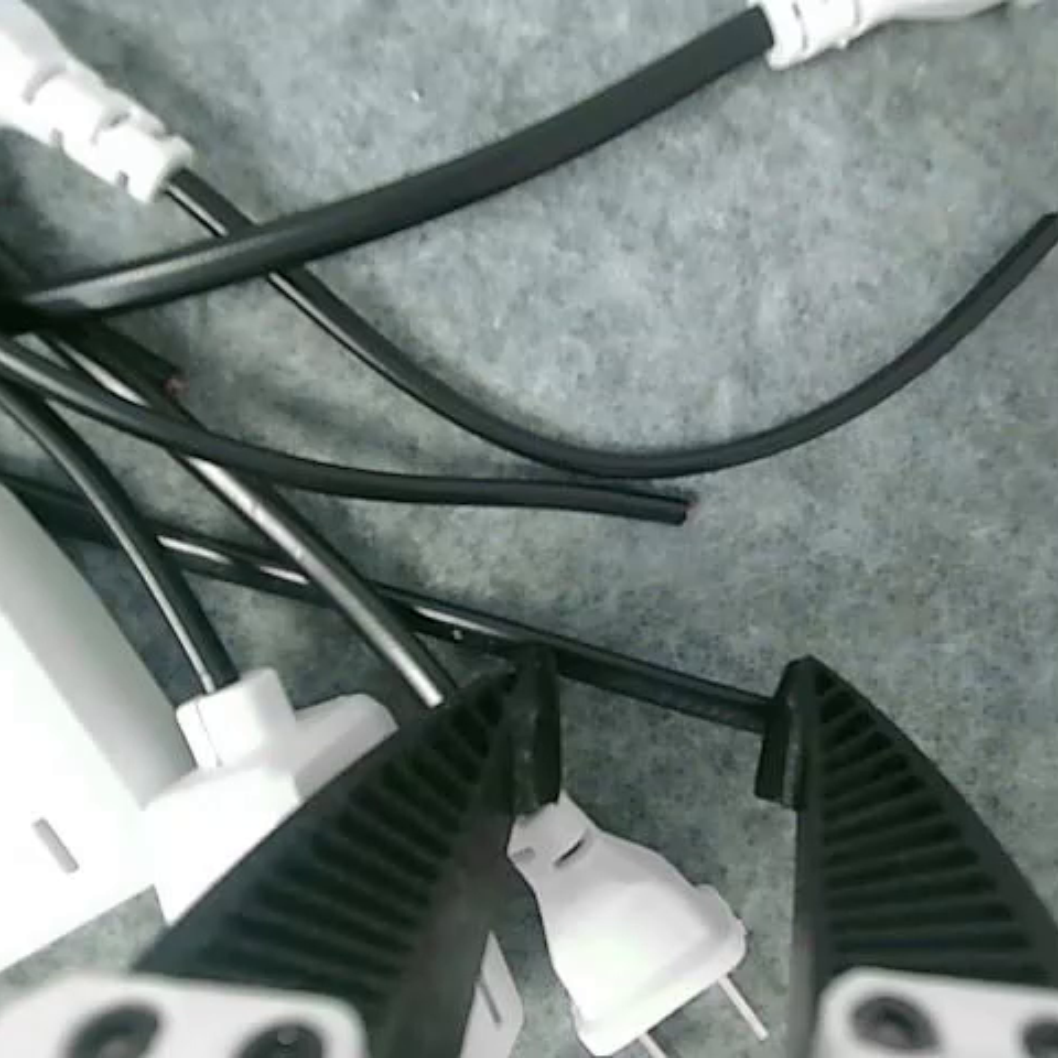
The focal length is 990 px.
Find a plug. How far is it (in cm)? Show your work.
Pixel: (640, 937)
Edge pixels: (551, 959), (716, 897)
Size in pixels = √((716 − 551)² + (959 − 897)²) = 176 px
True size ≈ 2.3 cm
Depth = focal length × true size / size in pixels = 990 × 2.3 / 176 = 12.9 cm
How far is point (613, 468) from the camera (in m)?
0.127
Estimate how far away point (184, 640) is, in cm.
11.7
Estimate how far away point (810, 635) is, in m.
0.135
